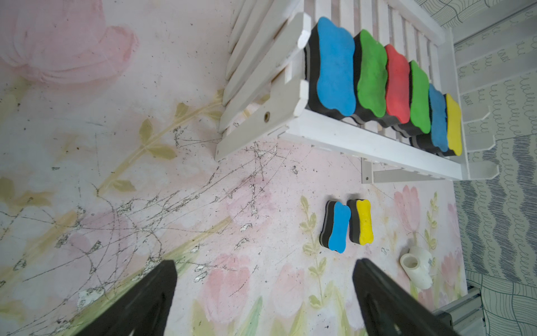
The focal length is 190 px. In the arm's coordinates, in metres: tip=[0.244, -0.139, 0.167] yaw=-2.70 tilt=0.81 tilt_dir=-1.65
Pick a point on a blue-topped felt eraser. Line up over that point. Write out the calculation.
Blue-topped felt eraser: pixel (331, 43)
Where the gripper would land: (207, 233)
Offset right in the picture: about 0.054 m
Offset up in the picture: about 0.142 m
Picture right, in the arm's axes = (cos(yaw), sin(yaw)) = (cos(-2.70), sin(-2.70)) = (-0.904, -0.427)
Picture up, in the arm's axes = (-sin(yaw), cos(yaw)) = (0.427, -0.904)
Move = offset right * picture right + offset up * picture up = 0.054 * (-0.904, -0.427) + 0.142 * (0.427, -0.904) = (0.012, -0.151) m
Target = tip + move = (0.244, -0.139) + (0.012, -0.151) = (0.256, -0.290) m
Length of the move = sqrt(0.012^2 + (-0.151)^2) = 0.151 m
Lined up before moving (within 0.02 m)? 0.151 >= 0.02, so no
